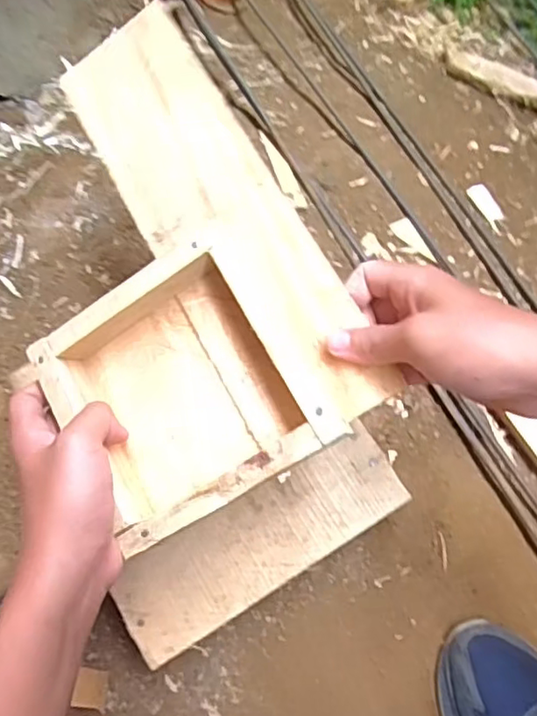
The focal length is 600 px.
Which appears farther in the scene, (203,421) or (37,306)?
(37,306)

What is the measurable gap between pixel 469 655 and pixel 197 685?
0.23m

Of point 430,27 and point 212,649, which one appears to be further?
point 430,27

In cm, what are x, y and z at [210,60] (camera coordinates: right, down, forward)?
(-8.3, -42.9, 86.9)

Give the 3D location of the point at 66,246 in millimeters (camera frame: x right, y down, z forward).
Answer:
(-216, -119, 644)

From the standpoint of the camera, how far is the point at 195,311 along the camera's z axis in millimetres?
398

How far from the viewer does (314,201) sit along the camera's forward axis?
703 mm

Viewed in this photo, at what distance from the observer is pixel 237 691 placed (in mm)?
517

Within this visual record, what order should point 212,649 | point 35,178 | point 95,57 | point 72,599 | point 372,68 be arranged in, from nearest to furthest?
point 72,599 → point 95,57 → point 212,649 → point 35,178 → point 372,68

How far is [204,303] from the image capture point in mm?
397

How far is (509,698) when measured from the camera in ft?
1.54

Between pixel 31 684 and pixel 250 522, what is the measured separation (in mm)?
200

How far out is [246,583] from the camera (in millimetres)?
454

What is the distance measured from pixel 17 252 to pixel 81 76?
0.28m

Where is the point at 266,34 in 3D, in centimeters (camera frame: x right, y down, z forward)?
(-0.3, -47.8, 89.0)

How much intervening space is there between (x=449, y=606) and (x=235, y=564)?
20.9 cm

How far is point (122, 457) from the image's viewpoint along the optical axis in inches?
15.34

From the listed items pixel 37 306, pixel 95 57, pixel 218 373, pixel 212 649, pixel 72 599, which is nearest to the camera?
pixel 72 599

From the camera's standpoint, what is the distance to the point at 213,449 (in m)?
0.38

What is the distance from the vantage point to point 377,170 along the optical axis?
0.73 metres

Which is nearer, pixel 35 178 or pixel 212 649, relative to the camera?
pixel 212 649

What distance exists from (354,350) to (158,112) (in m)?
0.23

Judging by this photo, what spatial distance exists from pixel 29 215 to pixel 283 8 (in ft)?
1.71
